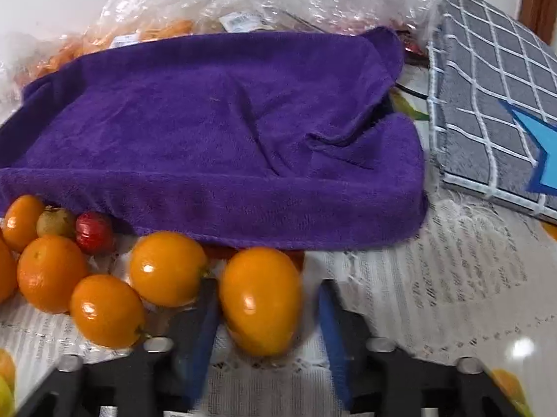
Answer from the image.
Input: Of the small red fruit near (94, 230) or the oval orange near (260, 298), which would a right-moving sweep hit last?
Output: the oval orange
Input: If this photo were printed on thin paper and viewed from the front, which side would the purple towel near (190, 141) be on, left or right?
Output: left
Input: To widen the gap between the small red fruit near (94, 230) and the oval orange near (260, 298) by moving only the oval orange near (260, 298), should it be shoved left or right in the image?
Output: right
